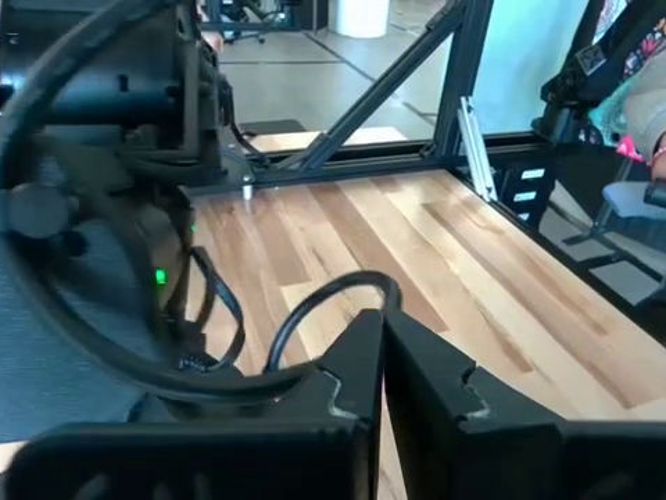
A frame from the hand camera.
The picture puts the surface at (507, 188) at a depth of 76 cm.
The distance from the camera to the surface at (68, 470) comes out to 4 cm.
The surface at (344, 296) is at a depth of 44 cm.
